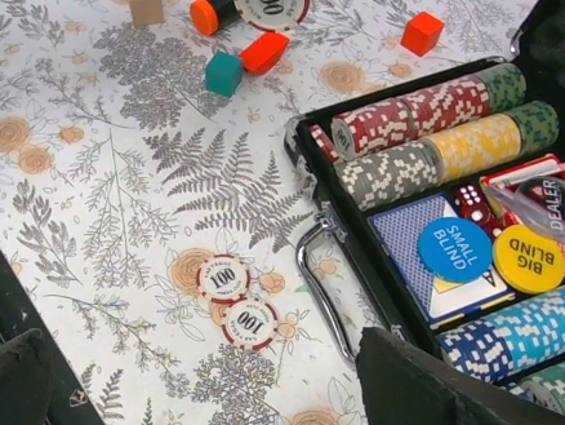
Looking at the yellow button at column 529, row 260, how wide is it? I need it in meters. ~0.050 meters
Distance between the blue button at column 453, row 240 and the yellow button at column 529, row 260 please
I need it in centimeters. ~5.1 centimeters
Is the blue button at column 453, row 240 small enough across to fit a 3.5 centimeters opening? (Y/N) N
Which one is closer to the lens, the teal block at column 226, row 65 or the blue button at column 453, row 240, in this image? the blue button
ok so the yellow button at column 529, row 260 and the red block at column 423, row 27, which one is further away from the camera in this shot the red block
